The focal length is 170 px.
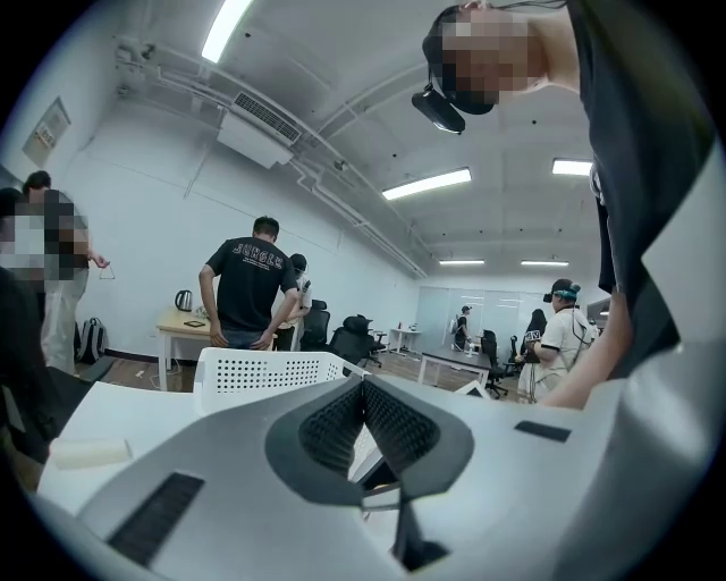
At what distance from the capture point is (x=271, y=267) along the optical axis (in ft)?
3.805

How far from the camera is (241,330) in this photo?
104.8cm

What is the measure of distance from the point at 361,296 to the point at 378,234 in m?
1.547

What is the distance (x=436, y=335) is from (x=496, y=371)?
10.427ft

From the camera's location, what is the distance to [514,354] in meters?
3.180

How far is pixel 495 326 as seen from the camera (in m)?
4.553

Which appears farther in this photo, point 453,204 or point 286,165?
point 453,204

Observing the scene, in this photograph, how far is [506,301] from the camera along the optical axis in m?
4.547

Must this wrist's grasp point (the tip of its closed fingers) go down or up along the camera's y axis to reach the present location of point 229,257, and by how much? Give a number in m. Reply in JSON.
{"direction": "up", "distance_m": 0.290}

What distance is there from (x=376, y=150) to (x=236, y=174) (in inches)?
89.63

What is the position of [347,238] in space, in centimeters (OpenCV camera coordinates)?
(-35.5, -119.5, 373.8)

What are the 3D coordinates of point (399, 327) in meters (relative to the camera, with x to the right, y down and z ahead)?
(1.255, 1.229, 5.754)

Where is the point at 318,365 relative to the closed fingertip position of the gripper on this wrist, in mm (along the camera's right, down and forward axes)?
(-155, 188, 410)

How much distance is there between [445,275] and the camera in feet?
20.057

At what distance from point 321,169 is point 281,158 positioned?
0.638m

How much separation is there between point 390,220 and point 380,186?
1255mm

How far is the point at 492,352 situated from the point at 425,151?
3.598 meters

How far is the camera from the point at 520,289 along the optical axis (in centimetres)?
436.6

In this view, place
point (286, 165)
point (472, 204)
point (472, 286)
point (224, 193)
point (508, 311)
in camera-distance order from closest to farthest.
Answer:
point (224, 193)
point (286, 165)
point (472, 204)
point (508, 311)
point (472, 286)

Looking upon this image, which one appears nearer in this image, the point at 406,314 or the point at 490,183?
the point at 490,183

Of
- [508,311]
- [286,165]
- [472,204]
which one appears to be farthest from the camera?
[508,311]

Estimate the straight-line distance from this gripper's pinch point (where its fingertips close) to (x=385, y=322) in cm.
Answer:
512.1

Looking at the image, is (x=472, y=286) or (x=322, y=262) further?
(x=472, y=286)

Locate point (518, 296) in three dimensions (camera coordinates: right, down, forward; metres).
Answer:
(4.924, 0.154, 4.321)

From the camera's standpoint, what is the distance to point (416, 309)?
6.423 meters

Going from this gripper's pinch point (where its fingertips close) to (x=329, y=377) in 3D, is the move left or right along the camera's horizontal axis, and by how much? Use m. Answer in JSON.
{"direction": "left", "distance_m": 0.117}

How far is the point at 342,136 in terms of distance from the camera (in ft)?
7.248
